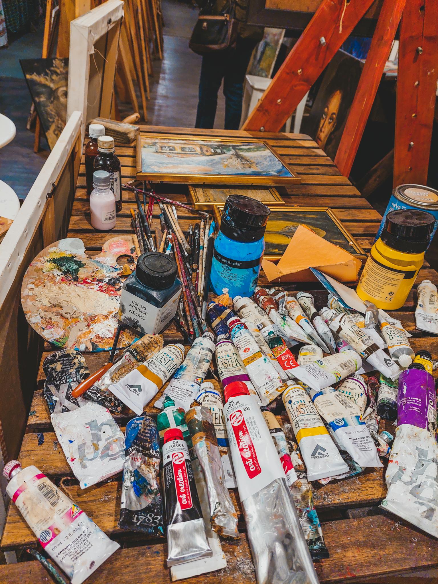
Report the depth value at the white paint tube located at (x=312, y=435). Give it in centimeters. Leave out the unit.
57.4
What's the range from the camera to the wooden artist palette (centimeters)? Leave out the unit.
72.0
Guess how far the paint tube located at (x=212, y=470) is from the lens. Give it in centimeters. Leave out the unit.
53.3
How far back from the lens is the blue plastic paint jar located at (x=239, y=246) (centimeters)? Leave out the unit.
70.3
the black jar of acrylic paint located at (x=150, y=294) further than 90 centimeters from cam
no
